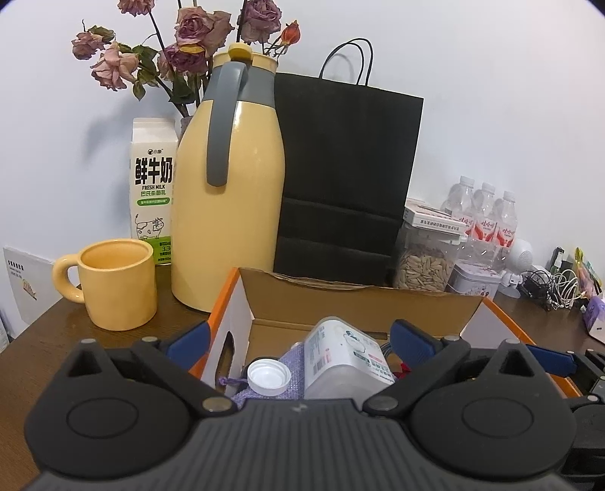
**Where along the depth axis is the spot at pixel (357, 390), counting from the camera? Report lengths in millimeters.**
About 161 mm from the camera.

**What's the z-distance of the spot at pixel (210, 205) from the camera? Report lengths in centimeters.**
Roughly 28.4 cm.

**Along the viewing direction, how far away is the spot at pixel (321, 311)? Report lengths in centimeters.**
I'd estimate 32.5 cm.

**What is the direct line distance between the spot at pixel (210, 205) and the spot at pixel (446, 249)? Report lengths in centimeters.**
Around 36.9 cm, point to point.

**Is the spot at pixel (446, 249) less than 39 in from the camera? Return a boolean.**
True

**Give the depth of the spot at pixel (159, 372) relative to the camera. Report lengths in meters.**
Roughly 0.071 m from the viewpoint.

